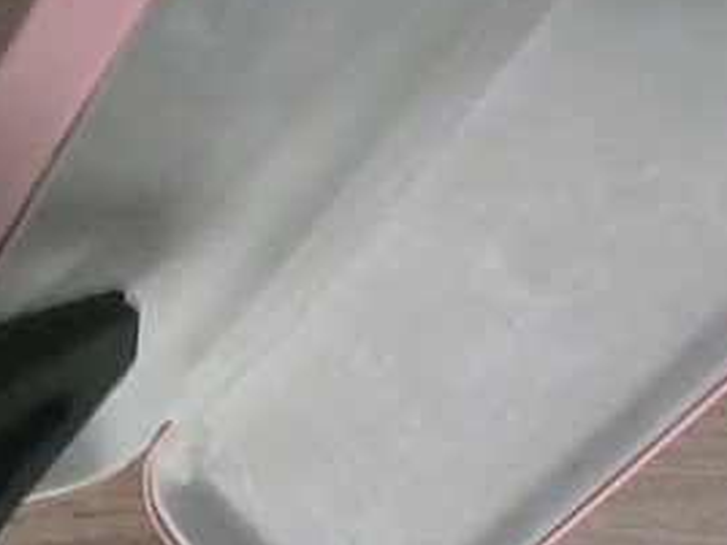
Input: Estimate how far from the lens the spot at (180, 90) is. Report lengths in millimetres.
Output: ~141 millimeters
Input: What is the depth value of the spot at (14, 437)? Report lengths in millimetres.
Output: ~156 millimeters
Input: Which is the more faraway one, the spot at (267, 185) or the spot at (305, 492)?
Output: the spot at (305, 492)
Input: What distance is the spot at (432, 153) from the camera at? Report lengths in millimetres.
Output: ~197 millimeters
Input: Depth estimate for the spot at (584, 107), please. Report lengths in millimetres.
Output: ~184 millimeters
